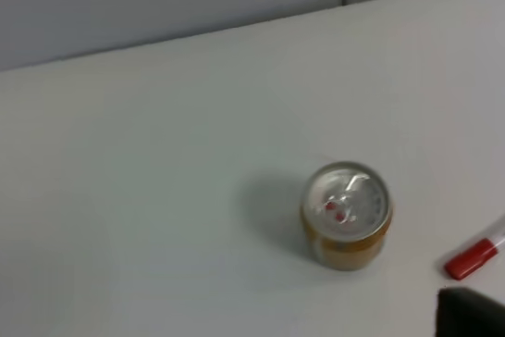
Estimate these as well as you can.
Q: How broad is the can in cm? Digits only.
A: 6.1
